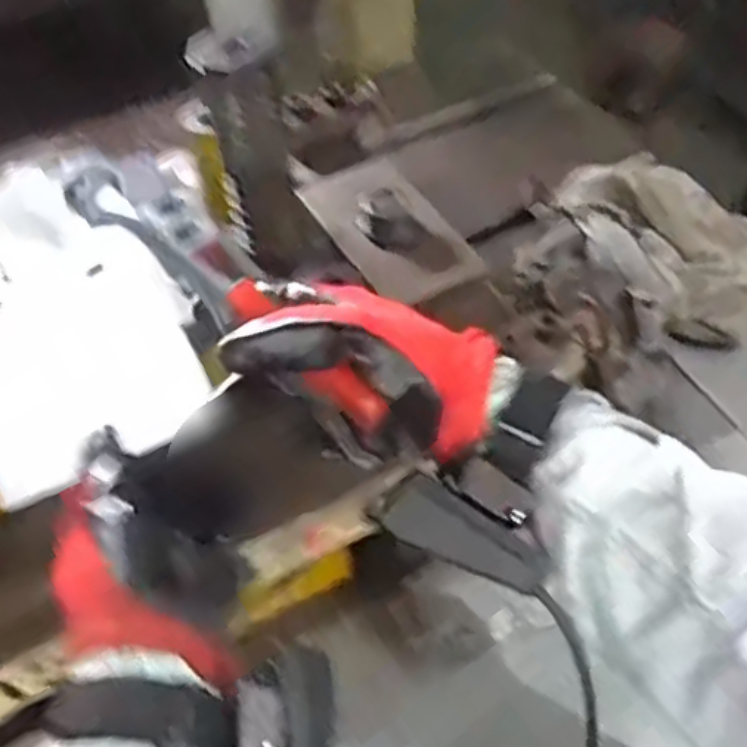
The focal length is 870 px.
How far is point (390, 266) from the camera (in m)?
0.615
